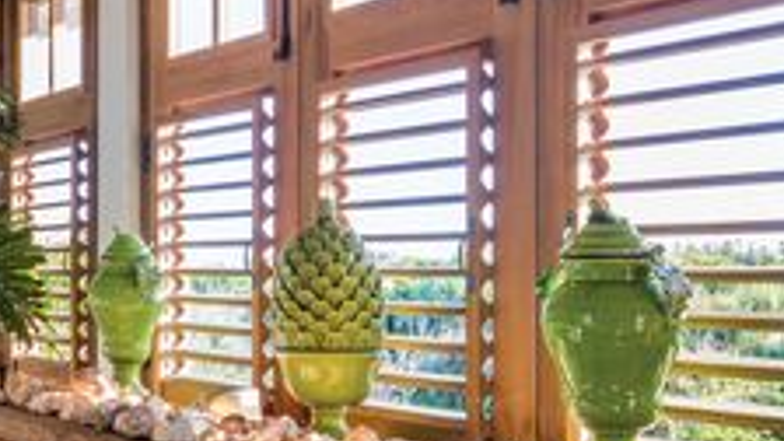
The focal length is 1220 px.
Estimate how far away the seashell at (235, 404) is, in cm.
283.4
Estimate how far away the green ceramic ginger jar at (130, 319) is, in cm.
302.3
